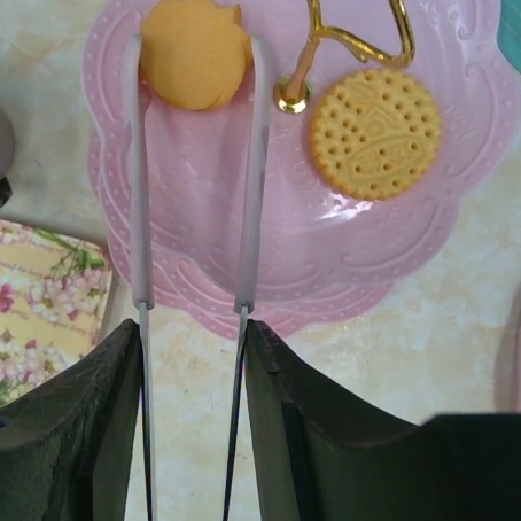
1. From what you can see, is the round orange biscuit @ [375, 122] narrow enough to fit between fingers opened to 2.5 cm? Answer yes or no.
No.
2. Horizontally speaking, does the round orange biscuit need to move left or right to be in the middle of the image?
Left.
